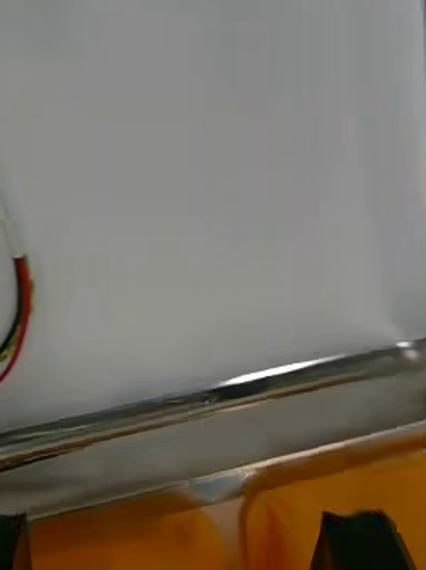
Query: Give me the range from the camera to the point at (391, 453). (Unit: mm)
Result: 224
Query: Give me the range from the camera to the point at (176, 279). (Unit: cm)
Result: 21.5
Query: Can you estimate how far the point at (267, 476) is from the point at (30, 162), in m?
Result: 0.126
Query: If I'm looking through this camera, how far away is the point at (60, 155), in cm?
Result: 19.1
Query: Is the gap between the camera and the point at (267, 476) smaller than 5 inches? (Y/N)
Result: N
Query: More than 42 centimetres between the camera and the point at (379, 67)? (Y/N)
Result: N
